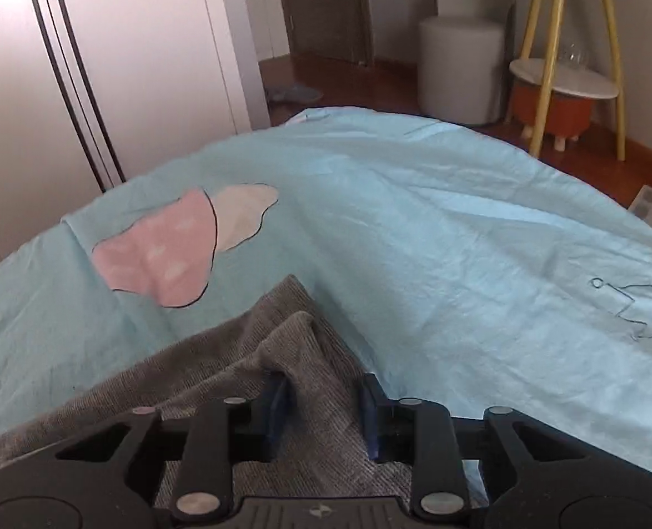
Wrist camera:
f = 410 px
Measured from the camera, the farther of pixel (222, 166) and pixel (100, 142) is pixel (100, 142).
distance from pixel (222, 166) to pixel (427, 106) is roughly 1.51 m
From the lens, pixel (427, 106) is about 1.63 m away.
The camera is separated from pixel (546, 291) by 0.18 m.
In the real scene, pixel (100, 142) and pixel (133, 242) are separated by 0.92 m, point to point.
